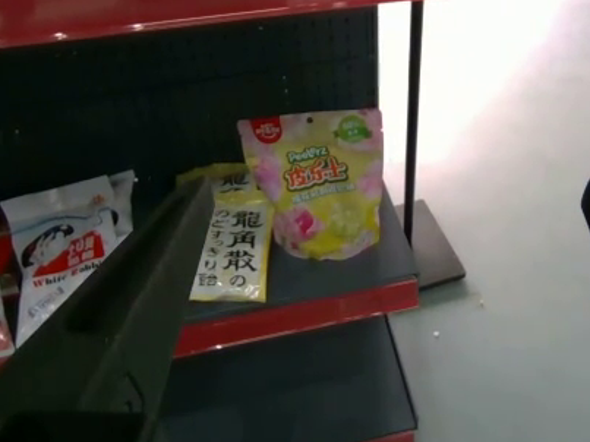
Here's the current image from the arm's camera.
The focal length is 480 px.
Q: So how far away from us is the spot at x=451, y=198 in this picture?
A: Close to 140.2 centimetres.
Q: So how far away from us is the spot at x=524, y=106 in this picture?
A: Close to 164.5 centimetres.
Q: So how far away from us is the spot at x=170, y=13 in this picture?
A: Close to 33.5 centimetres.
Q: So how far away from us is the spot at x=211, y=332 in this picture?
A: Close to 64.3 centimetres.
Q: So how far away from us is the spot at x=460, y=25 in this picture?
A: Close to 199.7 centimetres.
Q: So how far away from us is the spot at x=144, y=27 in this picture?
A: Close to 33.8 centimetres.
